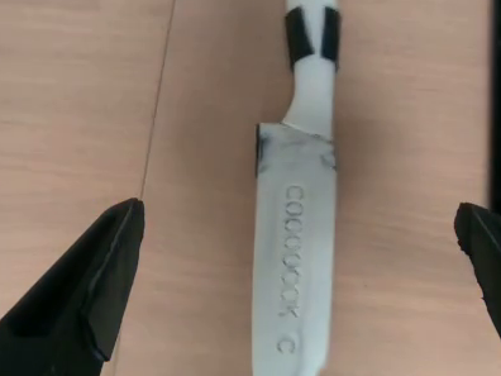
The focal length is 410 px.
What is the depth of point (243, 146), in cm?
21.7
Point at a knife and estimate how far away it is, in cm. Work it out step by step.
Position in the image: (294, 261)
Opposite edges: (255, 212), (334, 214)
Size in pixels = √((334 - 255)² + (214 - 212)²) = 79 px
Real size ≈ 3.8 cm
Distance from the camera = focal length × real size / size in pixels = 410 × 3.8 / 79 = 19.7 cm
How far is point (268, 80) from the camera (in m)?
0.219
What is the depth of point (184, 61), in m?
0.218
